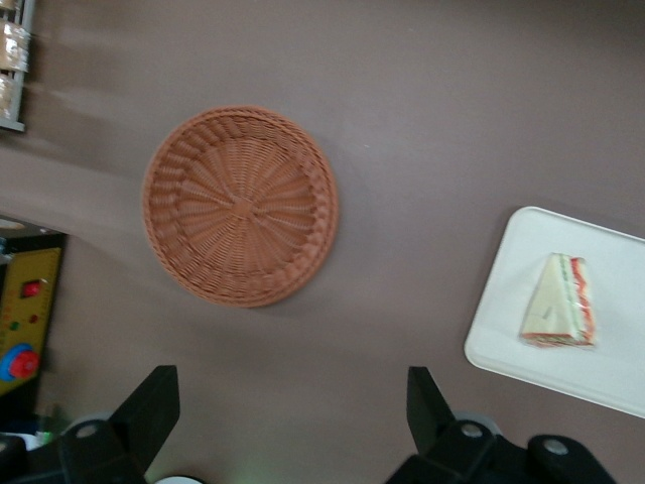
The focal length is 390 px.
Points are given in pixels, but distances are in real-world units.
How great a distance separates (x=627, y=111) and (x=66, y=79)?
0.87 m

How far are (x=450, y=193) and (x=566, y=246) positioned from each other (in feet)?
0.64

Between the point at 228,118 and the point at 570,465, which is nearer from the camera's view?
the point at 570,465

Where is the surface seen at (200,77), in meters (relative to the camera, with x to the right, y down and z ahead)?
(-0.197, -0.267, 0.612)

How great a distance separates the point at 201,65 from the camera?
610 millimetres

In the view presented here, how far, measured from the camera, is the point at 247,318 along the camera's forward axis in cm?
64.6

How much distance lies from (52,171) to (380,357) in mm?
621

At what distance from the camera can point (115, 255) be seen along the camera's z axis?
0.65 m

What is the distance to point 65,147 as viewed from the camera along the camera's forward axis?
2.093ft

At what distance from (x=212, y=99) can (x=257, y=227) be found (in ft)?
0.70

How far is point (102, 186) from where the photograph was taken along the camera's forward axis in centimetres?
64.0

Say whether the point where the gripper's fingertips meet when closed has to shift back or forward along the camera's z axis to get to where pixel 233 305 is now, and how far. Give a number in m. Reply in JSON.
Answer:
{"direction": "forward", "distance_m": 0.424}

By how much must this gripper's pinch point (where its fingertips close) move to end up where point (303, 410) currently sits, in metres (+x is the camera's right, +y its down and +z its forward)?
(-0.024, 0.223, 0.493)

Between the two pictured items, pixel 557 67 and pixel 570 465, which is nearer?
pixel 570 465

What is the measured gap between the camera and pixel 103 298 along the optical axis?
0.66 m

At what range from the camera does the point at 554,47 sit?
57.4 centimetres

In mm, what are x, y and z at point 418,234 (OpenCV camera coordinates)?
(147, -20, 614)

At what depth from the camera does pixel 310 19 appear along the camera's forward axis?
59.3 cm

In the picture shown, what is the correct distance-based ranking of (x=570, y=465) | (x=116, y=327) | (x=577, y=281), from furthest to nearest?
(x=116, y=327) → (x=577, y=281) → (x=570, y=465)

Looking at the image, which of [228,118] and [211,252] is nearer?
[228,118]

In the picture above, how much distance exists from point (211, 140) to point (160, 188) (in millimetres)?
105

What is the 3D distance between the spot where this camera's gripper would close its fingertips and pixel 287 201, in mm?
465

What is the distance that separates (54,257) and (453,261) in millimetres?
640

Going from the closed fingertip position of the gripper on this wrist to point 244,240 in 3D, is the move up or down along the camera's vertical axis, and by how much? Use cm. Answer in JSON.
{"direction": "up", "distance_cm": 6.3}

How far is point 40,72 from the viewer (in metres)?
0.63

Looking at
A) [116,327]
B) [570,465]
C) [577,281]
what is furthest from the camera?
[116,327]

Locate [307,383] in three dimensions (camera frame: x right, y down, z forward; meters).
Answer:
(-0.029, 0.227, 0.651)
